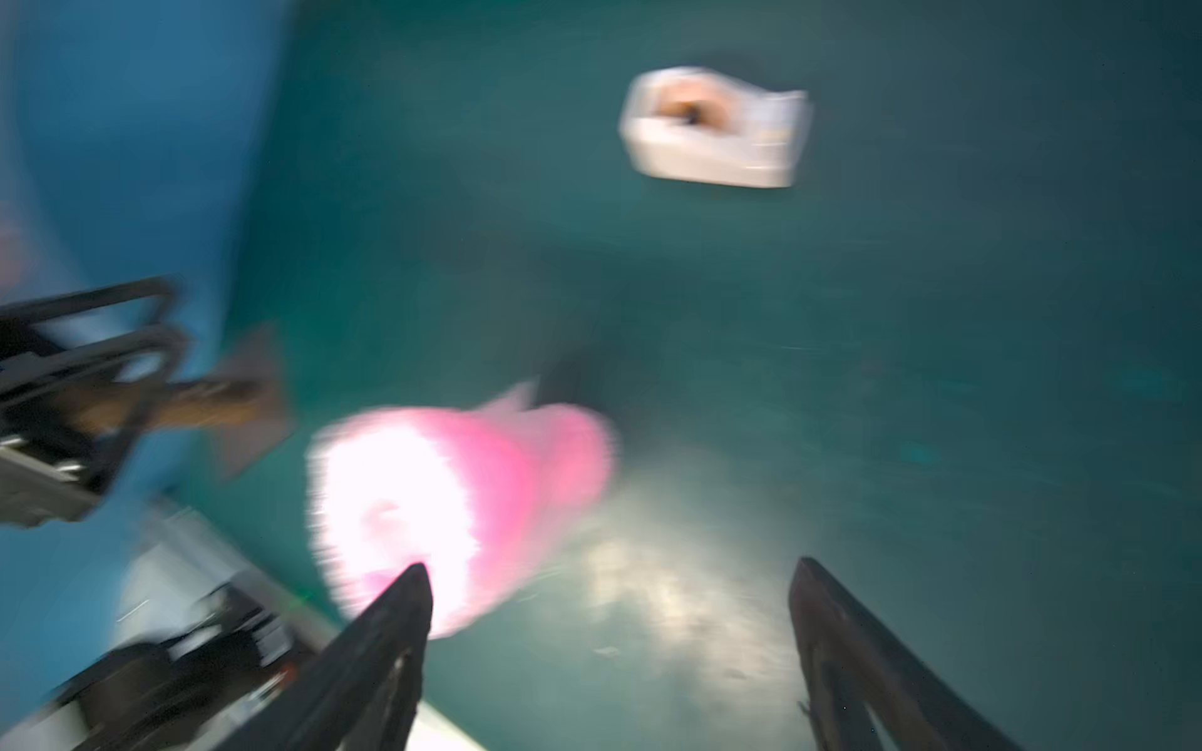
Query: Let me know the length of the beige tape dispenser. Reply in plain English.
Result: Based on the photo, the length of the beige tape dispenser is estimated at 6.1 inches.
Query: In this picture, how far from the camera is the beige tape dispenser? Reply in plain English.
Result: The z-distance from the camera to the beige tape dispenser is 11.8 inches.
